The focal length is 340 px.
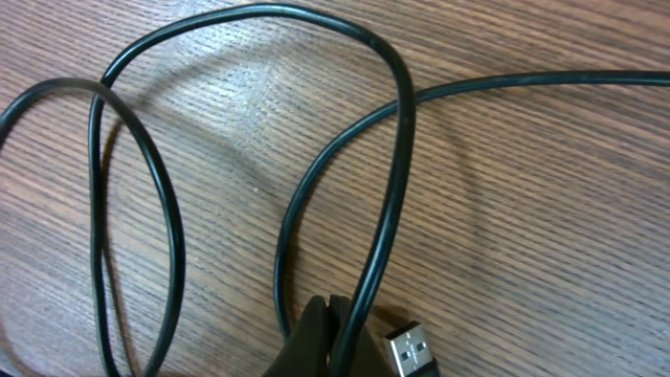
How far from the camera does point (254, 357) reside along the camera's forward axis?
117 millimetres

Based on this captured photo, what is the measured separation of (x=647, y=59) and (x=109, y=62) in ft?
0.560

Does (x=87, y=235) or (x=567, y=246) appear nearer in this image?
(x=567, y=246)

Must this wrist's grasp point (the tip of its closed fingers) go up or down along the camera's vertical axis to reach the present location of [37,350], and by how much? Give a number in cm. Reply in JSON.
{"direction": "down", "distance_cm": 2.9}

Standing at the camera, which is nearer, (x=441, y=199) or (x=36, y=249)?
(x=441, y=199)

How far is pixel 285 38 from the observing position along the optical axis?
110 millimetres

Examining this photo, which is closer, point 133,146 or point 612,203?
point 612,203

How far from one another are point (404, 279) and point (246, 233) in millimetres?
54

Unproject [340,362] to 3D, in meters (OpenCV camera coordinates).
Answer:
(0.002, 0.031, 0.060)

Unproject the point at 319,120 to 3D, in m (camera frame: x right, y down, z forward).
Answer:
(-0.004, -0.021, 0.110)

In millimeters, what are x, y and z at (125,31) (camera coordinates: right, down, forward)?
(-74, -56, 120)

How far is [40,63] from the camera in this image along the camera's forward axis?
127 millimetres

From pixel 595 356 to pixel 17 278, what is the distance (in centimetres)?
20.4

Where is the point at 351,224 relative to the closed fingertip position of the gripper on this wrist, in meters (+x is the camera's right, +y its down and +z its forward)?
(0.006, -0.023, 0.014)

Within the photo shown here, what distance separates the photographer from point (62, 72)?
0.125m

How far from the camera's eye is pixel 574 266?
0.098 metres

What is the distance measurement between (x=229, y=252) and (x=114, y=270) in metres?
0.047

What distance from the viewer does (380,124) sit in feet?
0.349

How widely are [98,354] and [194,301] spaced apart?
0.047 m

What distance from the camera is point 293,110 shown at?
0.364ft

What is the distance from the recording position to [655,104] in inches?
3.67

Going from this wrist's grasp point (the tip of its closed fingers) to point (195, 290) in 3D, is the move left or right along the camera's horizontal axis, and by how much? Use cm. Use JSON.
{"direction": "left", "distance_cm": 4.8}

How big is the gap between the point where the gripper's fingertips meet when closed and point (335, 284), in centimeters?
1.6

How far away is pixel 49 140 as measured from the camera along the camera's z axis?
128mm

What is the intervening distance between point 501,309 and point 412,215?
0.039 m
